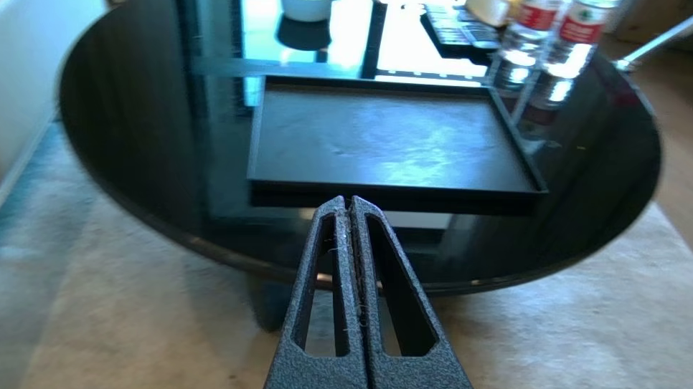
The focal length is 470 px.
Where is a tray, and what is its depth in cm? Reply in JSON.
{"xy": [410, 146], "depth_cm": 62.0}
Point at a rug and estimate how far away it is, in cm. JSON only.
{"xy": [82, 372], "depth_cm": 85.1}
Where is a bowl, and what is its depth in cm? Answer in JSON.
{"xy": [308, 4], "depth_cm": 85.5}
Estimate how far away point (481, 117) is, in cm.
67.7
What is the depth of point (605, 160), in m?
0.639
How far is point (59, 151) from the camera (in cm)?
126.2
